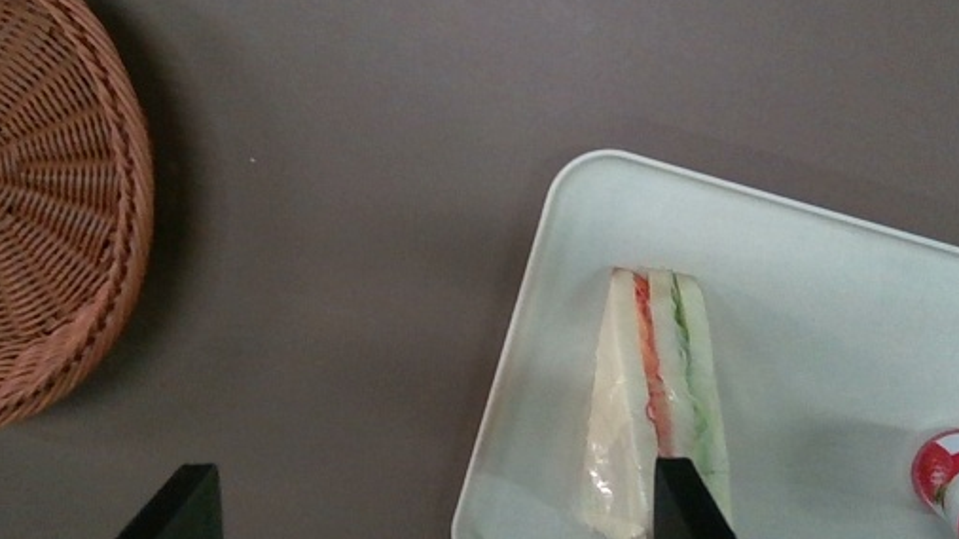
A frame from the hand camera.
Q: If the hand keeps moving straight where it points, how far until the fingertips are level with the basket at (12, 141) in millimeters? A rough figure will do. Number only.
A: 287
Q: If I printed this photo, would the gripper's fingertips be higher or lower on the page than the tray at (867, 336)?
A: lower
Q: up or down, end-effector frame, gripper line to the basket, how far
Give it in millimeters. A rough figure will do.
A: 41 up
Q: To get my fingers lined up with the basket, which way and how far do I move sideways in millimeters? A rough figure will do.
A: 271 to the left
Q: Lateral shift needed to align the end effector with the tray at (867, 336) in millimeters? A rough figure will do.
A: 216 to the right
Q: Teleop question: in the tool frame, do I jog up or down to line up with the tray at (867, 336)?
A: down
